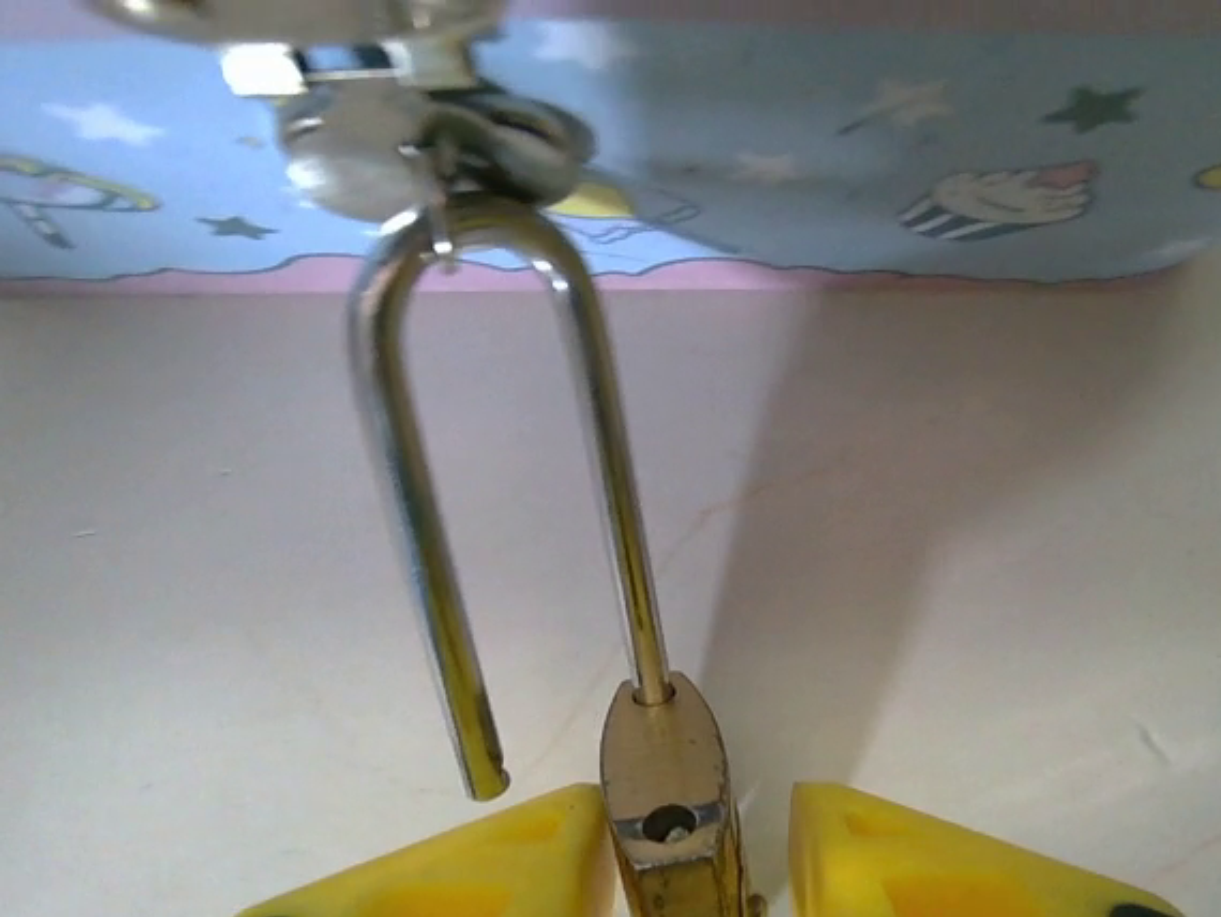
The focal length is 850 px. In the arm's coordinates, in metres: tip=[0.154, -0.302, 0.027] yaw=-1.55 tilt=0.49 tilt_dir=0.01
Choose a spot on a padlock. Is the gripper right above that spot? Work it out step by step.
Padlock: at (682, 858)
Where the gripper would land: (700, 826)
Gap right in the image ≈ -0.002 m
Gap up in the image ≈ 0.003 m
Image right, in the arm's axes = (cos(yaw), sin(yaw)) = (cos(-1.55), sin(-1.55)) = (0.021, -1.000)
Image up, in the arm's axes = (-sin(yaw), cos(yaw)) = (1.000, 0.021)
Move = gap right × image right + gap up × image up = -0.002 × (0.021, -1.000) + 0.003 × (1.000, 0.021) = (0.003, 0.002) m
New position = tip + move = (0.154, -0.302) + (0.003, 0.002) = (0.157, -0.300) m
Distance to move = √(0.003² + 0.002²) = 0.004 m
Lined up (within 0.02 m)? 0.004 < 0.02, so yes
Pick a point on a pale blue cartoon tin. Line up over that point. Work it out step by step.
Pale blue cartoon tin: at (857, 129)
Where the gripper would land: (700, 826)
Gap right in the image ≈ 0.012 m
Gap up in the image ≈ 0.063 m
Image right, in the arm's axes = (cos(yaw), sin(yaw)) = (cos(-1.55), sin(-1.55)) = (0.021, -1.000)
Image up, in the arm's axes = (-sin(yaw), cos(yaw)) = (1.000, 0.021)
Move = gap right × image right + gap up × image up = 0.012 × (0.021, -1.000) + 0.063 × (1.000, 0.021) = (0.063, -0.011) m
New position = tip + move = (0.154, -0.302) + (0.063, -0.011) = (0.217, -0.313) m
Distance to move = √(0.063² + (-0.011)²) = 0.064 m
Lined up before moving (within 0.02 m)? 0.064 ≥ 0.02, so no
